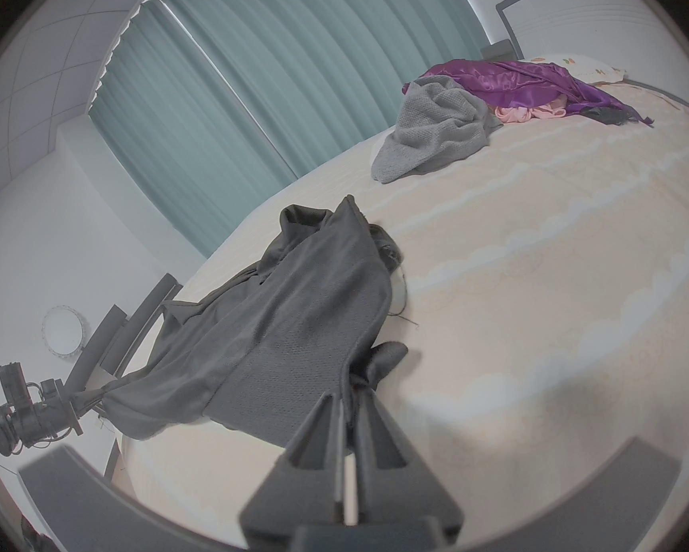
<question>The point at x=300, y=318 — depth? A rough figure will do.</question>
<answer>0.13 meters</answer>
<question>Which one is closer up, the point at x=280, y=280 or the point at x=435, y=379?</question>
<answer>the point at x=435, y=379</answer>
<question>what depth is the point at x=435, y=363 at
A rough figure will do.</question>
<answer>0.09 meters</answer>
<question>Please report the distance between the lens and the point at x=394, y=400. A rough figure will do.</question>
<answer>0.09 meters</answer>
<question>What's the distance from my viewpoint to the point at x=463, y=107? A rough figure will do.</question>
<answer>0.20 meters</answer>
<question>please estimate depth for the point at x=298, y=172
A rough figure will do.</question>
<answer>1.49 meters</answer>
